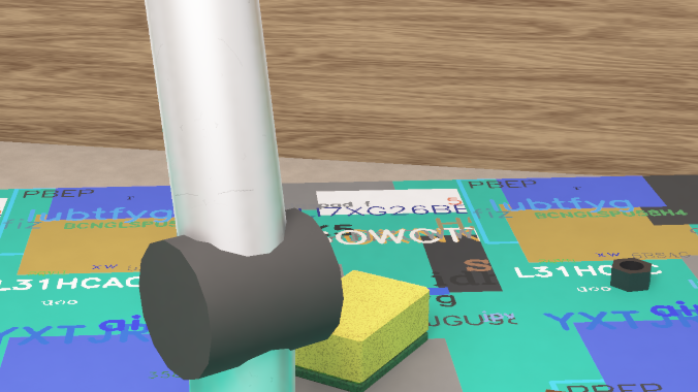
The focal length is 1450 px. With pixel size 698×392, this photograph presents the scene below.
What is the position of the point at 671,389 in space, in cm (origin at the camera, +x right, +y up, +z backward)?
(18.9, -11.3, -85.3)

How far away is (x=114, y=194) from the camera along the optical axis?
3.793 ft

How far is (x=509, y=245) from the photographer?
1.062 meters

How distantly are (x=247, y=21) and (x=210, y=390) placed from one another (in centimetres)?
17.3

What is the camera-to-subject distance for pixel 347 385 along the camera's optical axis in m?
0.844

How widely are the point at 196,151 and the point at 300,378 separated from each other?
0.827 feet

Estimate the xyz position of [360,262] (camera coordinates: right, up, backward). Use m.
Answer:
(0.008, -0.047, -1.029)

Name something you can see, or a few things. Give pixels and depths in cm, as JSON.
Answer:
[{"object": "nut", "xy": [631, 274], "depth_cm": 98.0}, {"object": "sponge", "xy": [368, 333], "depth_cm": 83.7}]

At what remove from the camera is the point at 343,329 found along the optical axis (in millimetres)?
840

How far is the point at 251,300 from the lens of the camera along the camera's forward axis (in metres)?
0.650

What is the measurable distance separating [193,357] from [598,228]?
0.510 metres

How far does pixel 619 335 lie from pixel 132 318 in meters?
0.311

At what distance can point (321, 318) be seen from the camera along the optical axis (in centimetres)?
67.7

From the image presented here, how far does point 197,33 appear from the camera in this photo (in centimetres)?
63.7

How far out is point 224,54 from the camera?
640 mm
